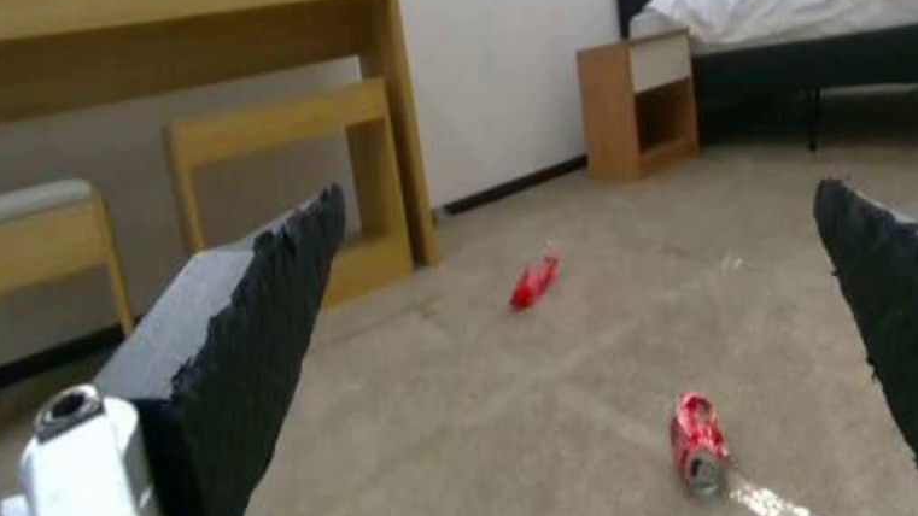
open gripper how much for the can at <696, 443>? Answer in centimeters. -> 7.1 cm
Say the depth of the can at <696, 443>. Answer in centimeters. -> 78.6 cm
